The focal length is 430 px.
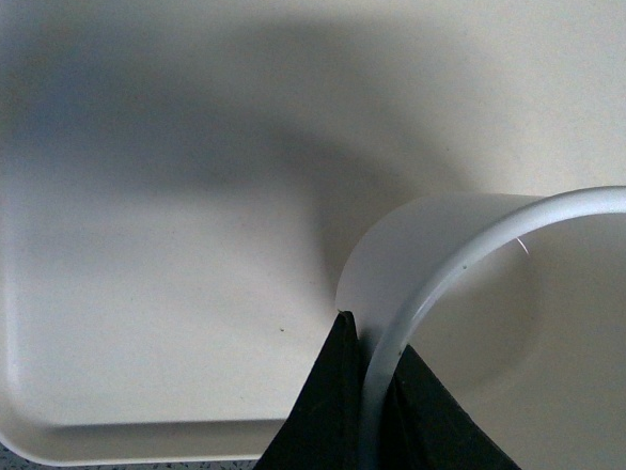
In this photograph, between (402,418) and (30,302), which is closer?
(402,418)

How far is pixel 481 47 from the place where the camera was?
18.2 centimetres

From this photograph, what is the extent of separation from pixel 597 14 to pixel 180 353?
0.764 feet

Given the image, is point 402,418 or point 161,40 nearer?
point 402,418

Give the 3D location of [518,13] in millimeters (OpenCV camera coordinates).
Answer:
(90, -97, 184)

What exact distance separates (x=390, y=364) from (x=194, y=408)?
12.5 centimetres

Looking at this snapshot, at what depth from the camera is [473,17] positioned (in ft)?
0.600

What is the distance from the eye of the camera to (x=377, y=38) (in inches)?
7.08

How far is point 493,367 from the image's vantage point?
169mm

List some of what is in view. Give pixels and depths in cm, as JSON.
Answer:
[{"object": "plate", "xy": [139, 296], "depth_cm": 17.3}, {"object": "mug", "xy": [426, 285], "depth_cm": 7.1}]

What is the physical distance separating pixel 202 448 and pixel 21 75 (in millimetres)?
167

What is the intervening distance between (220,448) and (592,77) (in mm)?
225

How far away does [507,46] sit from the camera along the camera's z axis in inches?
7.21

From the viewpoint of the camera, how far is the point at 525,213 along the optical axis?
71 millimetres

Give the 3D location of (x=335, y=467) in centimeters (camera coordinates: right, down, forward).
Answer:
(0.3, 3.2, 5.8)

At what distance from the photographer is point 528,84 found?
183 mm

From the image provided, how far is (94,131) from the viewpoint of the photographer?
0.174 meters
